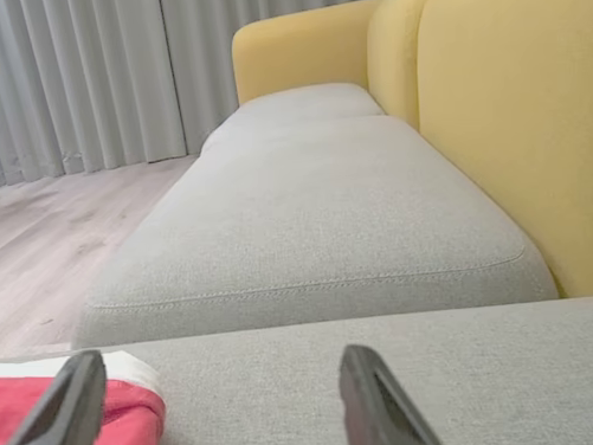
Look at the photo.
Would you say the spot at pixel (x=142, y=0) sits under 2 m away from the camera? no
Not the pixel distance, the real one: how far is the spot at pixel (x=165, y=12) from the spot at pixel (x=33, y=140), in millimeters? Approximately 1184 mm.
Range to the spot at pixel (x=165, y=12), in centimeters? Looks like 366.1 cm.
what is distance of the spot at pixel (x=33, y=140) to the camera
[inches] About 150.5 in from the camera.
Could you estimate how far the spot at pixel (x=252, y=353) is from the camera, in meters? 0.419 m, roughly.
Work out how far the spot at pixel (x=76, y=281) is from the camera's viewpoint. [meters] The camera is 1.776 m from the spot at pixel (x=76, y=281).
